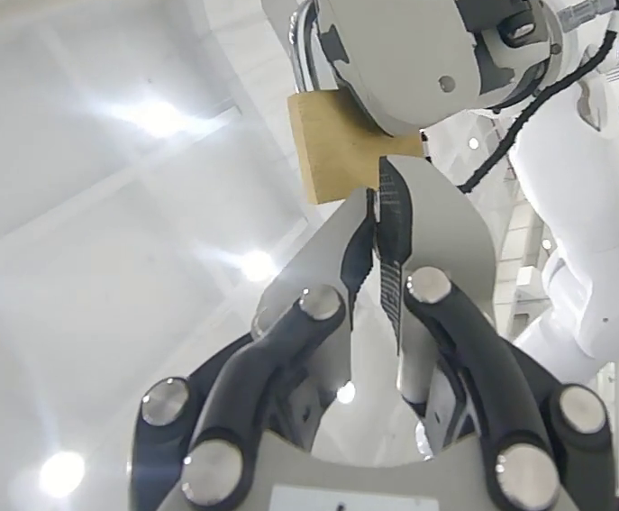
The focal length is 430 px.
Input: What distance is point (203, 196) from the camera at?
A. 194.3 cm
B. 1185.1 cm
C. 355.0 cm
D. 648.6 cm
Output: C.
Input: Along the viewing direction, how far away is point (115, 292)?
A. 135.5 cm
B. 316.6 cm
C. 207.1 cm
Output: B.
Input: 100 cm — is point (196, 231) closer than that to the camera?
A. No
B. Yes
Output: A.
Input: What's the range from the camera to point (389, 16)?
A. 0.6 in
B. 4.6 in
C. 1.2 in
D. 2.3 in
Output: B.
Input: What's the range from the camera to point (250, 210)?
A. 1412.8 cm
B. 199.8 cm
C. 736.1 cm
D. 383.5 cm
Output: D.
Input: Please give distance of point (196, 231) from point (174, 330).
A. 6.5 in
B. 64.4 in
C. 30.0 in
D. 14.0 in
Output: C.
